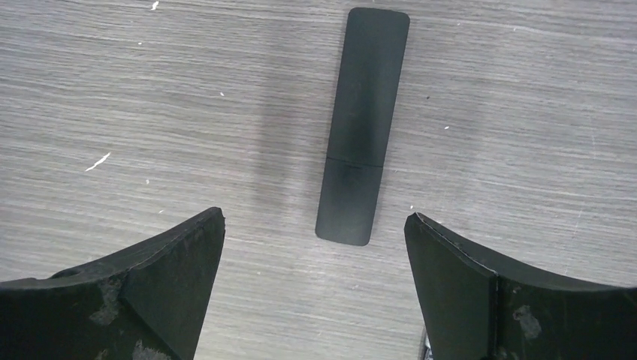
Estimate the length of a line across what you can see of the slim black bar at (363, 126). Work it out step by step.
Real size ≈ 3.9 cm
Endpoints: (331, 121), (390, 131)
Size in pixels = √((390 - 331)² + (131 - 121)²) = 60 px
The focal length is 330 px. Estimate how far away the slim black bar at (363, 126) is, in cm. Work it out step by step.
Depth = focal length × real size / size in pixels = 330 × 3.9 / 60 = 21.4 cm
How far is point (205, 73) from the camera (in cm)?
22.7
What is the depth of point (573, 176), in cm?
21.0
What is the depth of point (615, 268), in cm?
21.6
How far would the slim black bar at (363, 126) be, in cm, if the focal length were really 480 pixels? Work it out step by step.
Depth = focal length × real size / size in pixels = 480 × 3.9 / 60 = 31.2 cm
